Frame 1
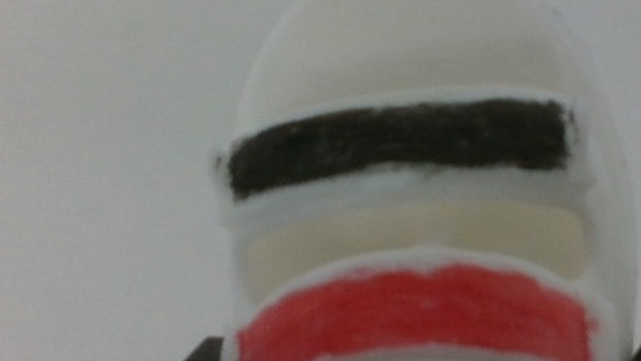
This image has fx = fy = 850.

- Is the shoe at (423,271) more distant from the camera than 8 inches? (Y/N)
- N
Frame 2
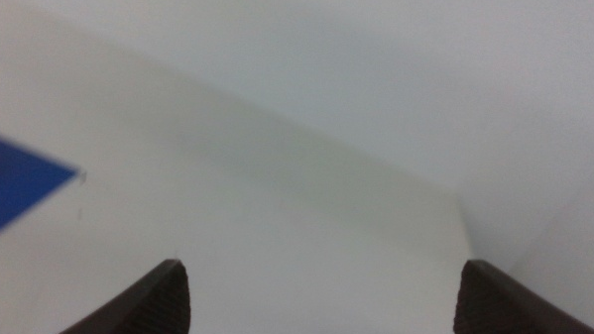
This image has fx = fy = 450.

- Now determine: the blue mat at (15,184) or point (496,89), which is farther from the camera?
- point (496,89)
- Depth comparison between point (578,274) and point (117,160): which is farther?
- point (578,274)
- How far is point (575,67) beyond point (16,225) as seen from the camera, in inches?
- 9.7 inches
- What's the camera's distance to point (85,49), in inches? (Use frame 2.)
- 21.8 inches
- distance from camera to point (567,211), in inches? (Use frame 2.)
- 24.7 inches
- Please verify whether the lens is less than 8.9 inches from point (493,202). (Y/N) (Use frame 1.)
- Y
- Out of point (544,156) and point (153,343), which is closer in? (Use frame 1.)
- point (544,156)
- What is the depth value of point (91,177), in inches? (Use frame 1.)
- 12.3 inches
